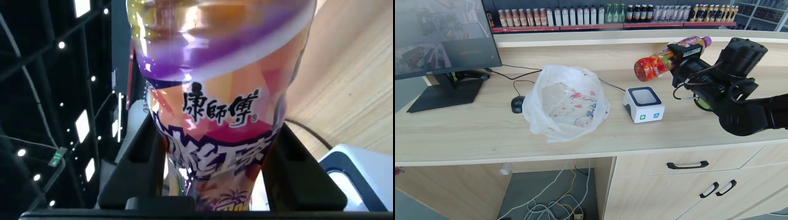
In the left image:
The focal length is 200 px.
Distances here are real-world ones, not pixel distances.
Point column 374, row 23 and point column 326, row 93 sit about 10.0 cm from each other.
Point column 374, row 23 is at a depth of 24.3 cm.
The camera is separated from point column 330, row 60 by 30.1 cm.
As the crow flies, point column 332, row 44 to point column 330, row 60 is 2.7 cm.
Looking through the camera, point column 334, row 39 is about 30.1 cm away.
